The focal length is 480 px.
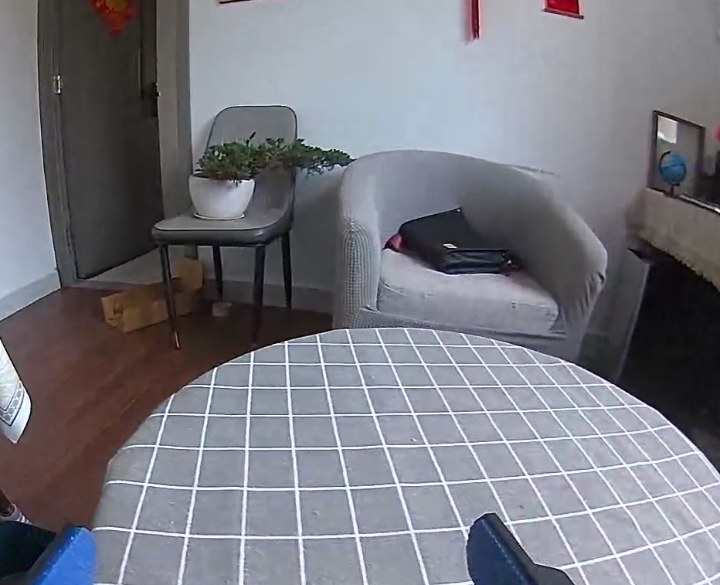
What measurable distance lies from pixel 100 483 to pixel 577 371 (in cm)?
98.9

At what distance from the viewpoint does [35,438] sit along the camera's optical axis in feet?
3.290

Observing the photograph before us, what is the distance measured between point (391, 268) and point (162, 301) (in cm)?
96.8

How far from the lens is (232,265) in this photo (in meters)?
1.917

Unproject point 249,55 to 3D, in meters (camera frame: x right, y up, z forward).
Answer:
(-0.381, 0.940, 1.648)

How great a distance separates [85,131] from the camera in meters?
2.136

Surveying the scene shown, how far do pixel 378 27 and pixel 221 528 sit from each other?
1722mm

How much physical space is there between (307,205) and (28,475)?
1.305m

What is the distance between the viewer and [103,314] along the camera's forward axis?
182.8 centimetres

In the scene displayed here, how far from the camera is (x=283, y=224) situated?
1.552 meters

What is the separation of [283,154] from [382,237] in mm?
429

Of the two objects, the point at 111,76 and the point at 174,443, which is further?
the point at 111,76

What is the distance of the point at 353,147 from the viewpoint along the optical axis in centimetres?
169.6

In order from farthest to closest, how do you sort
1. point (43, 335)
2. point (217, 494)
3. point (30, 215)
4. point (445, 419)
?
point (30, 215) > point (43, 335) > point (445, 419) > point (217, 494)

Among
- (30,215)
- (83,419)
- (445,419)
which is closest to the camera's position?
(445,419)

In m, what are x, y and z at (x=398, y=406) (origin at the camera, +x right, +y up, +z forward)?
(0.032, -0.091, 0.374)

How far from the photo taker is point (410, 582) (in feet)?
0.696

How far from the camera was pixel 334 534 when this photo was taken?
24.1cm

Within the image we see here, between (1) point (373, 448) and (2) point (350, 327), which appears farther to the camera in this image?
(2) point (350, 327)

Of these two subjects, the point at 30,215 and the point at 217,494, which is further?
the point at 30,215

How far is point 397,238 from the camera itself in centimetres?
152.9

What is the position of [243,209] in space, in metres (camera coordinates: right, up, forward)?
(-0.383, 0.288, 1.565)

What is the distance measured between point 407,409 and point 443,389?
0.157ft
